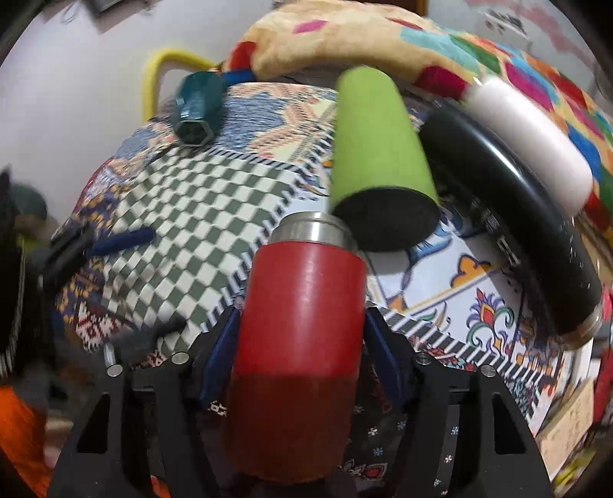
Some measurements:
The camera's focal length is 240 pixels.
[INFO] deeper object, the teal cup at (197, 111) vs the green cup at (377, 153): teal cup
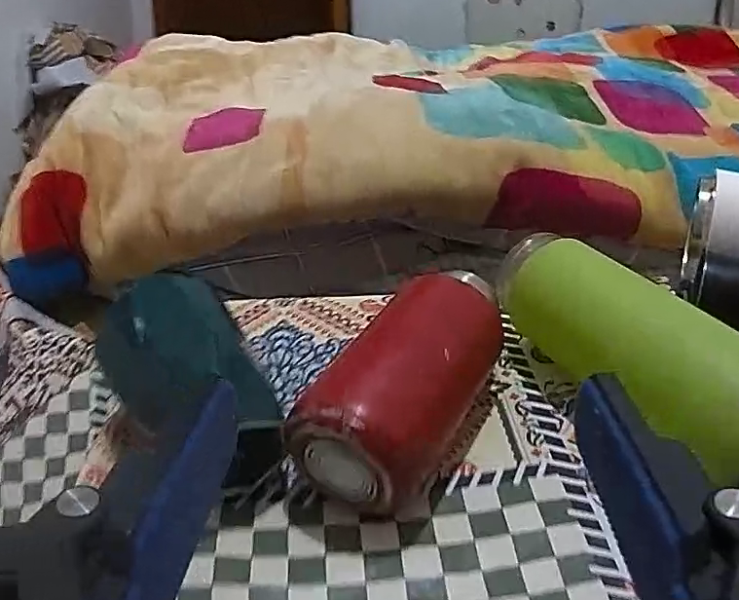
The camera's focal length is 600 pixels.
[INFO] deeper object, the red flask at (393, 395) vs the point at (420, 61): point at (420, 61)
